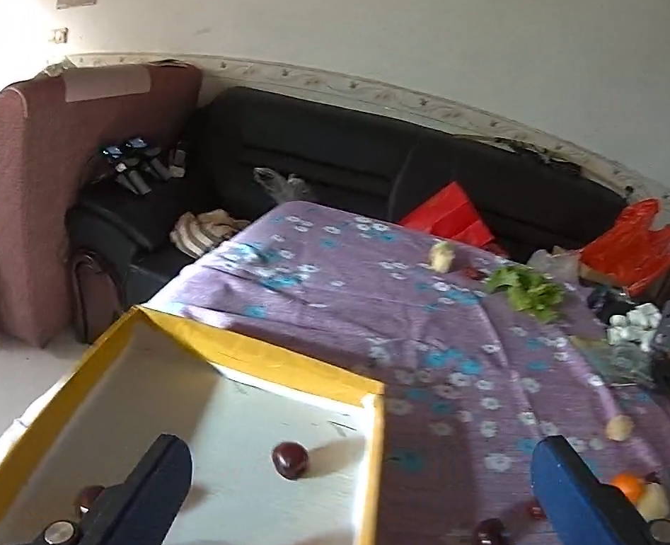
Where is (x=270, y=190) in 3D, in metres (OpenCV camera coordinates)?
(-0.220, -0.279, 1.457)

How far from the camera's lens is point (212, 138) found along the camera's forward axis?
1.585 m

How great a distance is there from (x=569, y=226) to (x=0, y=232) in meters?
1.969

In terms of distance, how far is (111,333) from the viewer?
0.313 m

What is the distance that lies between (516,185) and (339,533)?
58.10 inches

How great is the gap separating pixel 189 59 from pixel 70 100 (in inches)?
33.32

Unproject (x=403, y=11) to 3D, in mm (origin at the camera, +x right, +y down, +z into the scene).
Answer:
(253, -1049, 1500)

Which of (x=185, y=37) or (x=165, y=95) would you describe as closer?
(x=165, y=95)

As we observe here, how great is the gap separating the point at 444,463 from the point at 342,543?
0.123 metres

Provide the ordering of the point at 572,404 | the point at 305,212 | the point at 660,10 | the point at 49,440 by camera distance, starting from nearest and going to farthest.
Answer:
the point at 49,440, the point at 572,404, the point at 305,212, the point at 660,10

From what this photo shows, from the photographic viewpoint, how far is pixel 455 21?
1.473 meters

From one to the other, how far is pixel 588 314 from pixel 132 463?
27.27 inches

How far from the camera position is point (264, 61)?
1.686 meters

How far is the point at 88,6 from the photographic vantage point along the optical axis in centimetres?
167.1

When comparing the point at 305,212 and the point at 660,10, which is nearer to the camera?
the point at 305,212

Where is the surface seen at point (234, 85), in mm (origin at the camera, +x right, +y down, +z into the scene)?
(-440, -815, 1734)

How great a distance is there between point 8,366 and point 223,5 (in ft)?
5.425

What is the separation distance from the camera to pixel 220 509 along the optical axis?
0.249 metres

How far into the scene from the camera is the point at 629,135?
4.828ft

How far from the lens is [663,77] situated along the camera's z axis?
4.321 ft

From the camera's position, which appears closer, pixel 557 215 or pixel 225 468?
pixel 225 468

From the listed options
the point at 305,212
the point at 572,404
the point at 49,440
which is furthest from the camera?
the point at 305,212

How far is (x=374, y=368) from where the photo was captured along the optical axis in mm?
422
